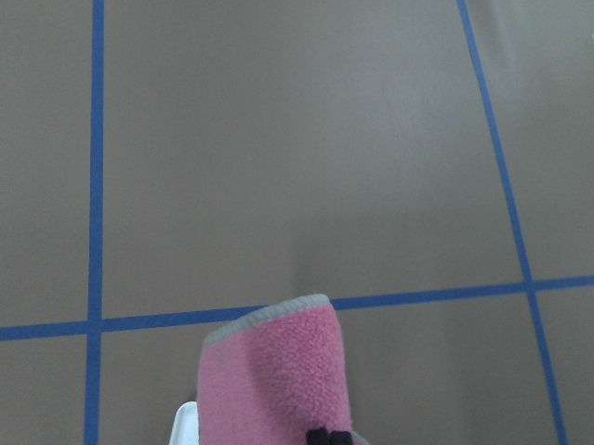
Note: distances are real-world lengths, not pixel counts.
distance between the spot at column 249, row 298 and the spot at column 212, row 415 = 0.177 m.
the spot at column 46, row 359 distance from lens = 0.320 m.
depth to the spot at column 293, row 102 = 0.428 m.
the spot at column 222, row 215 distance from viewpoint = 0.381 m.
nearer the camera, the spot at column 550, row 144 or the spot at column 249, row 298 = The spot at column 249, row 298.
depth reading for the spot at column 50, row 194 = 0.353 m.
